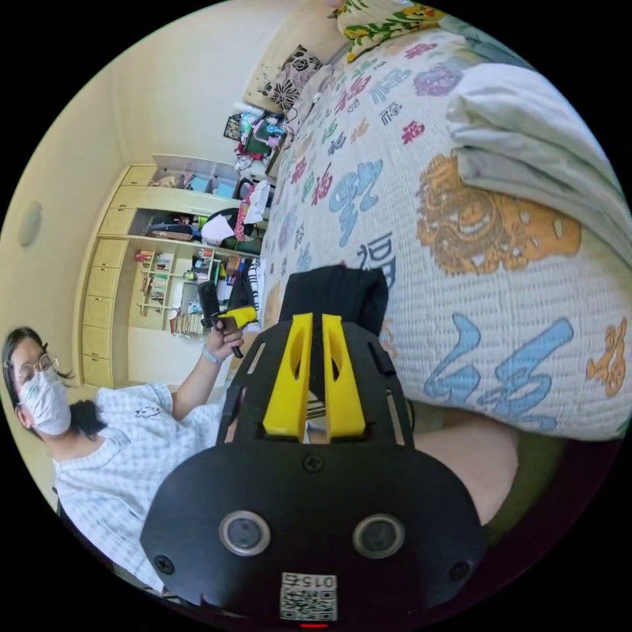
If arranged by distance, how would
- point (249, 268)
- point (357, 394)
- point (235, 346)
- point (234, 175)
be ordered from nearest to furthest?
point (357, 394) < point (235, 346) < point (249, 268) < point (234, 175)

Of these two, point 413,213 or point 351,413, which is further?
point 413,213

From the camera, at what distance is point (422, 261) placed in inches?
6.04

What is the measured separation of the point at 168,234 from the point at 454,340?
2.59m

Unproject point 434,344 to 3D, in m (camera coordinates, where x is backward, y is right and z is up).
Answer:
(-0.138, 0.099, -0.020)

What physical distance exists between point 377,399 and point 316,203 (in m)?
0.43

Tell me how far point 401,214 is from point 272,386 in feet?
0.70

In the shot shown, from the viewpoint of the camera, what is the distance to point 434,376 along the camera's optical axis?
0.14 meters

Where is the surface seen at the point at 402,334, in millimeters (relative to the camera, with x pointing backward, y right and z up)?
(-168, 83, -12)

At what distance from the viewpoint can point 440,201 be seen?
13.1cm

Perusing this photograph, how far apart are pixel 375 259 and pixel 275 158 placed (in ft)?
5.67

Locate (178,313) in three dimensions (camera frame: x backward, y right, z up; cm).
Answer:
(-192.0, -171.2, 9.7)

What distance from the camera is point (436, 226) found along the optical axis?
0.14m

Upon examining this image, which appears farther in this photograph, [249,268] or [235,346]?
[249,268]

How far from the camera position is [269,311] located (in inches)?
24.01

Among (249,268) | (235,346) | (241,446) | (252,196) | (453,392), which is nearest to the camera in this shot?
(241,446)

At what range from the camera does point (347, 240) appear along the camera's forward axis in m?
0.26

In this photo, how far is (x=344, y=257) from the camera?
0.27m

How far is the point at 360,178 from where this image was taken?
0.24 m

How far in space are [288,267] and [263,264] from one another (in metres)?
0.34

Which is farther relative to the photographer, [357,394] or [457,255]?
[457,255]

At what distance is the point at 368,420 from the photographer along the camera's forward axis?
0.06m

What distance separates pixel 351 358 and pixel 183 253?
2692mm
